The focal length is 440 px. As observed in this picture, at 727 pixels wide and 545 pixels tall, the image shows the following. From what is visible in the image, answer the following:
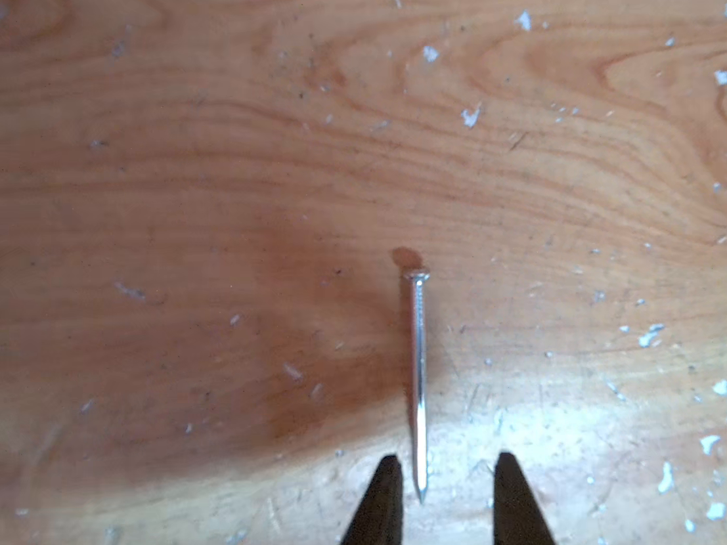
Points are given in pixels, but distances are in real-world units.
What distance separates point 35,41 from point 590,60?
129 mm

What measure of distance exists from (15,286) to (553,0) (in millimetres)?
141

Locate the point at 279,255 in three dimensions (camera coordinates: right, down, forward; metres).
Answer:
(-0.019, -0.005, 0.112)

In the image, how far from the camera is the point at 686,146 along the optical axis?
4.40 inches

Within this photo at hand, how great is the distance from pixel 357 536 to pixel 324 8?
0.10 m

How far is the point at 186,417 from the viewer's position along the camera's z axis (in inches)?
4.63

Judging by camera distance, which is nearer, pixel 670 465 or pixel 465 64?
pixel 465 64

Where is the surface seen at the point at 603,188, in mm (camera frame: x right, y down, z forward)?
(68, -22, 113)

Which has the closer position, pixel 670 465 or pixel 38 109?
pixel 38 109

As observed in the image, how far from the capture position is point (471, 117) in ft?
0.36

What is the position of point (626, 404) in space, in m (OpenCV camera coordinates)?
(0.079, 0.037, 0.124)

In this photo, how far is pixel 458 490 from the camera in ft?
0.41

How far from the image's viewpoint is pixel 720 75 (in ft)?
0.36

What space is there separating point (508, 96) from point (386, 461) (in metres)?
0.09

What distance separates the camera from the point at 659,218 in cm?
11.5

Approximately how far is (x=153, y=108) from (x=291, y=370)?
65 mm

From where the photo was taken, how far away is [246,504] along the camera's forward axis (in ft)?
0.40

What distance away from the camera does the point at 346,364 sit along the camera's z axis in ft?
0.39

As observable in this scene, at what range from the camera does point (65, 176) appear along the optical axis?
10.8cm

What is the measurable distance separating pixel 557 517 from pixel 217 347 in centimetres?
10.5
